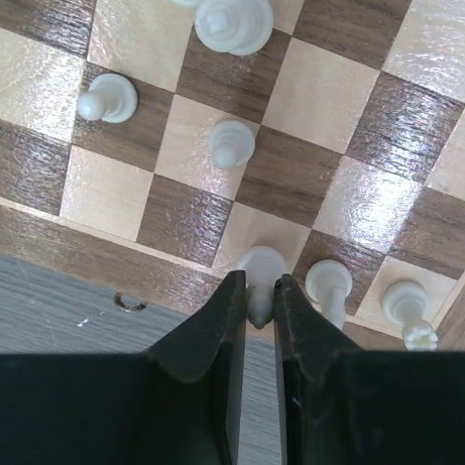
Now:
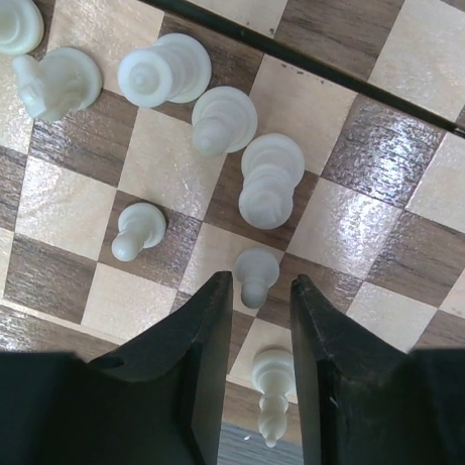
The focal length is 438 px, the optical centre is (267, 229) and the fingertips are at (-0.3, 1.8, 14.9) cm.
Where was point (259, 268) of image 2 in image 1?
[233, 141]
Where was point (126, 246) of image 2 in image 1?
[91, 102]
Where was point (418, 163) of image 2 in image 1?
[393, 16]
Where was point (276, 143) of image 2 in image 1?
out of view
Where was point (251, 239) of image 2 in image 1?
[225, 111]
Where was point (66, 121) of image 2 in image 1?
out of view
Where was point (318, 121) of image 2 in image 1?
out of view
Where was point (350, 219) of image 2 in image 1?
[326, 84]
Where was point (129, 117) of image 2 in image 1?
out of view
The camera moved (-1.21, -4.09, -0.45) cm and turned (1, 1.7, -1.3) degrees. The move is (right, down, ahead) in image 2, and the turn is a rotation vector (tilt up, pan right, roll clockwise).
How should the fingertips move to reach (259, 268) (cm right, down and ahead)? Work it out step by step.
Same point in image 1: (233, 141)
Lens distortion: small
Without the rotation = (233, 141) rotated by (-1, -1.7, 1.3) degrees = (222, 148)
Disparity in y = 148 - 268 = -120 px
Pixels from centre = 148 - 229 = -81 px
Depth = (focal length * move down - pixels from centre * move ahead) / disparity = (438 * (-4.09) - (-81) * (-0.45)) / (-120) = (-1791.42 - 36.45) / (-120) = -1827.87 / (-120) = 15.2 cm
Right of the camera = (x - centre x) * depth / focal length = (259 - 267) * 15.2 / 438 = -0.3 cm
Down from the camera = (y - centre y) * depth / focal length = (268 - 229) * 15.2 / 438 = 1.4 cm
From the fingertips = (right, down, depth) - fingertips = (-0.3, 1.4, 15.2) - (-0.3, 1.8, 14.9) = (0.0, -0.4, 0.3) cm
Would the fingertips close on that exact spot? maybe
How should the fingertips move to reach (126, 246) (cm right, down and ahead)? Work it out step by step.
Same point in image 1: (91, 102)
Lens distortion: small
Without the rotation = (91, 102) rotated by (-1, -1.7, 1.3) degrees = (80, 105)
Disparity in y = 105 - 246 = -141 px
Pixels from centre = 105 - 229 = -124 px
Depth = (focal length * move down - pixels from centre * move ahead) / disparity = (438 * (-4.09) - (-124) * (-0.45)) / (-141) = (-1791.42 - 55.8) / (-141) = -1847.22 / (-141) = 13.1 cm
Right of the camera = (x - centre x) * depth / focal length = (126 - 267) * 13.1 / 438 = -4.2 cm
Down from the camera = (y - centre y) * depth / focal length = (246 - 229) * 13.1 / 438 = 0.5 cm
From the fingertips = (right, down, depth) - fingertips = (-4.2, 0.5, 13.1) - (-0.3, 1.8, 14.9) = (-3.9, -1.3, -1.8) cm
Would the fingertips close on that exact spot? no
